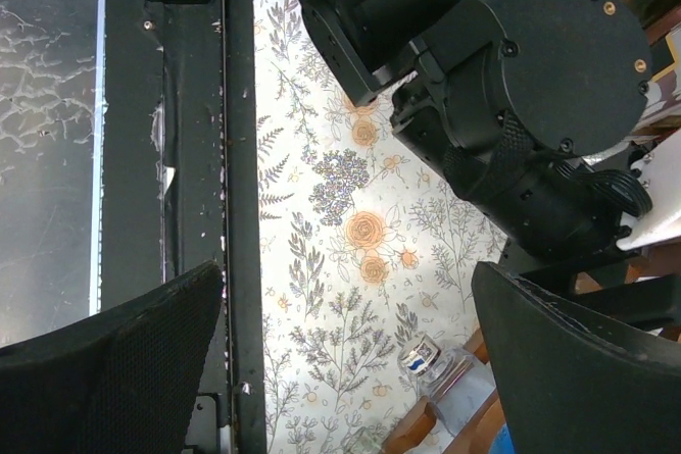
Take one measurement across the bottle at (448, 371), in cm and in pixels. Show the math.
Physical span: about 5.2 cm
Endpoints: (424, 395), (468, 352)
Span in pixels = sqrt((468 - 424)^2 + (395 - 352)^2) = 62 px
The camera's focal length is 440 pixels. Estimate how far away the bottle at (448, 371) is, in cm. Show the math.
Depth = focal length * physical span / span in pixels = 440 * 5.2 / 62 = 36.9 cm
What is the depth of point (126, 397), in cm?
8.7
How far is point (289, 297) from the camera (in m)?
0.45
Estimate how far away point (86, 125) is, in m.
0.45
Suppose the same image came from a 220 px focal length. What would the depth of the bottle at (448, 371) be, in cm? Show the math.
Depth = focal length * physical span / span in pixels = 220 * 5.2 / 62 = 18.5 cm
